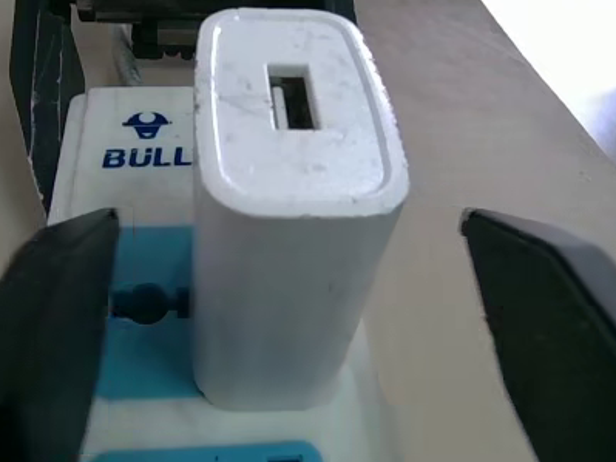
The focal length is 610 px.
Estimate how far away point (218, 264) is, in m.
0.073
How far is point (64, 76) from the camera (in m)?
0.145
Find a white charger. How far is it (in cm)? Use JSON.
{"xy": [300, 212], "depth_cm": 6.6}
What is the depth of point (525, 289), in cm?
8.2
